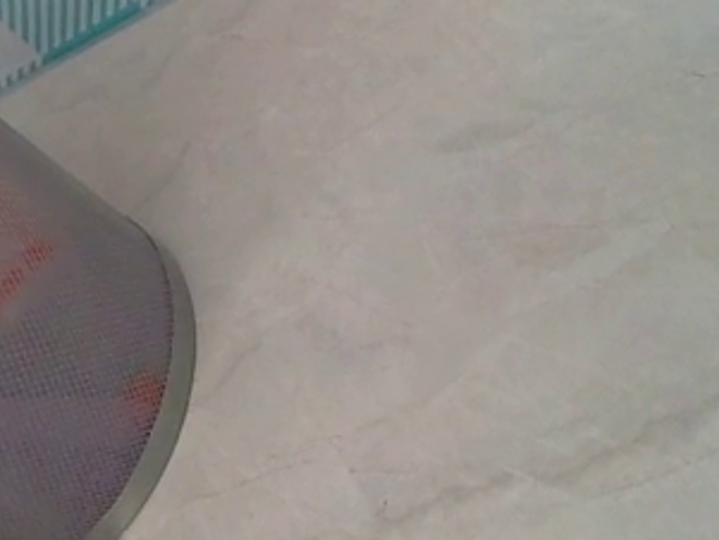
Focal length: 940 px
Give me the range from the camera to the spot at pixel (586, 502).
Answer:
The spot at pixel (586, 502) is at a depth of 32.4 centimeters.
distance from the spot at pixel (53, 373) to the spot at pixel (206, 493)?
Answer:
The spot at pixel (53, 373) and the spot at pixel (206, 493) are 8.9 centimeters apart.
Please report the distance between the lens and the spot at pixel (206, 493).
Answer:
The spot at pixel (206, 493) sits 40.3 centimeters from the camera.
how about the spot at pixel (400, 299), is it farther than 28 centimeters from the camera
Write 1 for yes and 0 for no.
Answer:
1
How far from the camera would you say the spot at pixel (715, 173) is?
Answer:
Looking through the camera, the spot at pixel (715, 173) is about 35.5 centimeters away.
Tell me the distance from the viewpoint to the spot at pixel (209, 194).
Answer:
Measured from the camera, the spot at pixel (209, 194) is 48.5 centimeters away.
